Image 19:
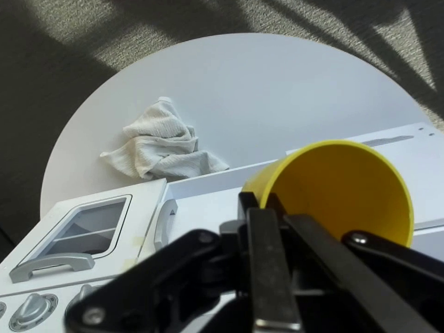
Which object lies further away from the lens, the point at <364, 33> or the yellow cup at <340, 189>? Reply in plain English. The point at <364, 33>.
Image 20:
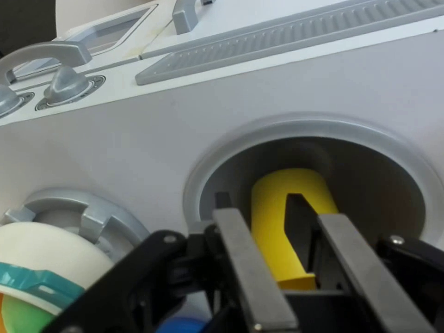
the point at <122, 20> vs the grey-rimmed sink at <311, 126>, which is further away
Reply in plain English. The point at <122, 20> sits farther back.
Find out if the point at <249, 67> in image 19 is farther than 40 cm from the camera Yes
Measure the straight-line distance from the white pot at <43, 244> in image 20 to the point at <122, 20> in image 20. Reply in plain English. approx 39.0 cm
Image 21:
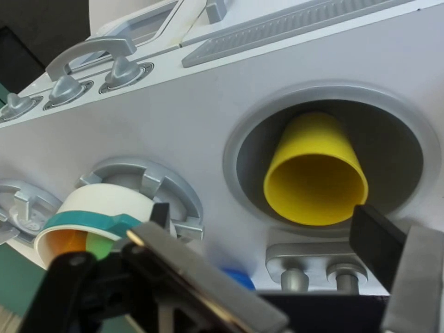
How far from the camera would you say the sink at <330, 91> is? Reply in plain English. The camera is 23.2 cm from the sink at <330, 91>.
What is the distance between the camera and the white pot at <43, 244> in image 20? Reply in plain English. 21.8 cm.
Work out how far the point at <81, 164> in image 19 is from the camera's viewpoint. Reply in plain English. That's 74.2 cm.
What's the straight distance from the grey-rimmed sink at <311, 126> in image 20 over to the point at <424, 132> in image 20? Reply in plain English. That's roughly 5.4 cm.
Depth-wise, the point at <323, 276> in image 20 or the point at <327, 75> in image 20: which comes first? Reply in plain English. The point at <323, 276> in image 20 is closer to the camera.
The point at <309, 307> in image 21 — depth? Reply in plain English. Approximately 9.0 cm.
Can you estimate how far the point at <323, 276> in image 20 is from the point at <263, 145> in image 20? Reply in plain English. Somewhere around 9.6 cm.
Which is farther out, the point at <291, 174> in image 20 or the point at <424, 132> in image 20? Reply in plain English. It's the point at <291, 174> in image 20.
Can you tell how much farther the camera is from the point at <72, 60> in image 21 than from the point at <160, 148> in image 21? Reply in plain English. Roughly 10.6 cm farther from the camera.
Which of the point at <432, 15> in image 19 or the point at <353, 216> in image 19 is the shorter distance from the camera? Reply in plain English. I'd say the point at <353, 216> in image 19.
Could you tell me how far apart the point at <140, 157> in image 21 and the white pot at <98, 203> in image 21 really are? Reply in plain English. 6.0 cm
